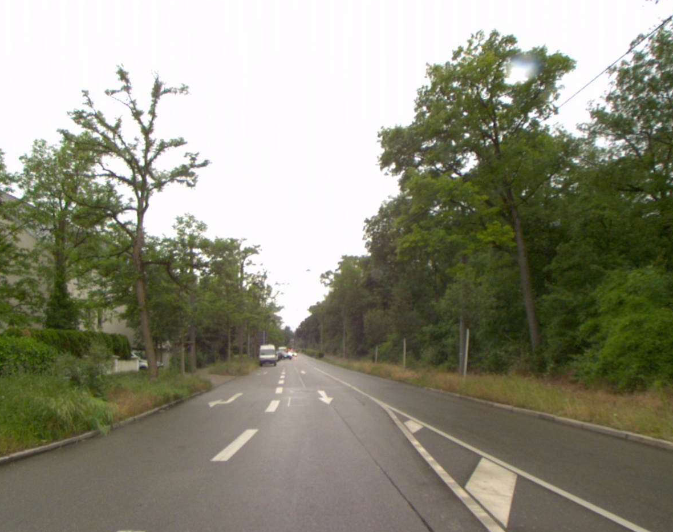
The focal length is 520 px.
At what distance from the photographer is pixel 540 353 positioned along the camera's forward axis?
28435mm

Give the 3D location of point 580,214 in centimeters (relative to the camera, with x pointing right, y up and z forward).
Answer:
(1126, 219, 2593)

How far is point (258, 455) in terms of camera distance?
792 centimetres

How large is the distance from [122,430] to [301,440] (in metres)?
4.29

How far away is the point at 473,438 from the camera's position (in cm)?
960

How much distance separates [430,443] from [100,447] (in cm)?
613

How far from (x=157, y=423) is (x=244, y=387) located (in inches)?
449

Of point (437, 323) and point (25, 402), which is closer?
point (25, 402)

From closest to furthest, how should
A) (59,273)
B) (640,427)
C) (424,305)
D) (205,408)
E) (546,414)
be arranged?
(640,427), (546,414), (205,408), (59,273), (424,305)

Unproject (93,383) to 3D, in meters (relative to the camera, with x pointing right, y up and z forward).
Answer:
(-6.09, -2.91, 12.25)

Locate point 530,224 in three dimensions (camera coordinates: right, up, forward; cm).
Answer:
(1299, 254, 3727)

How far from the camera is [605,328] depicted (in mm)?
21433

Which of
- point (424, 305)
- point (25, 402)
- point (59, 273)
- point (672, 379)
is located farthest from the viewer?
point (424, 305)

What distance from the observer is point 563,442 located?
31.5 feet

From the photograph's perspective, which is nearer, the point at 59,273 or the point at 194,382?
the point at 194,382

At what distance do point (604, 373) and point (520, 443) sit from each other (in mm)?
11898

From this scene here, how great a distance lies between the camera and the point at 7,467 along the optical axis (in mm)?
6853

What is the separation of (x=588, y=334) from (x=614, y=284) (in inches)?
88.0

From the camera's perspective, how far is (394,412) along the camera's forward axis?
44.1 ft

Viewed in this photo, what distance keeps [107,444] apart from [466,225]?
2295 centimetres

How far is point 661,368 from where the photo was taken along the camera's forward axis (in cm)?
1735

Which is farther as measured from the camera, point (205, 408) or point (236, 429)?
point (205, 408)

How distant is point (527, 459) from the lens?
7984mm
